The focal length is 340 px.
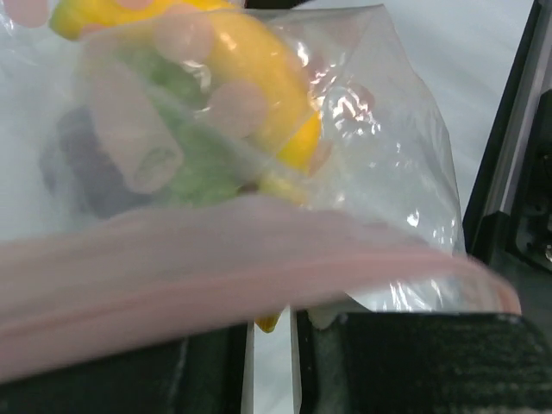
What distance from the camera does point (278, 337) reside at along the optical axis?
212mm

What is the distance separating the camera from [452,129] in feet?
1.014

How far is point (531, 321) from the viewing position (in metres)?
0.260

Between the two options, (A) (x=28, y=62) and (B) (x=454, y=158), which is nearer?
(A) (x=28, y=62)

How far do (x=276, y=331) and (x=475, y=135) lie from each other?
0.260 metres

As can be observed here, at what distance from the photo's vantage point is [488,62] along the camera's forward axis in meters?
0.352

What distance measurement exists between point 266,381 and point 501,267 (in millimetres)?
210

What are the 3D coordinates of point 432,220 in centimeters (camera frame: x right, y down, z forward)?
(12.4, 1.1, 26.6)

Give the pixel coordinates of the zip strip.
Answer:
(216, 250)

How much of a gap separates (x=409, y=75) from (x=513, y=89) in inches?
5.29

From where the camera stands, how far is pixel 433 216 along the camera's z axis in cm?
26.8

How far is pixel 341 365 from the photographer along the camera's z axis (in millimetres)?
43

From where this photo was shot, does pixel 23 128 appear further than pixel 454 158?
No

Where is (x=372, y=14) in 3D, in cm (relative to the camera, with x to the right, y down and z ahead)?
(9.2, -18.8, 32.5)

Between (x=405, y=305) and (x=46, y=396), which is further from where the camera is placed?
(x=405, y=305)

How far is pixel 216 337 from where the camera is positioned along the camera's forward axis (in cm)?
4.4

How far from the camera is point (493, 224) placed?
0.943 ft

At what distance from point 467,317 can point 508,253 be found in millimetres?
301
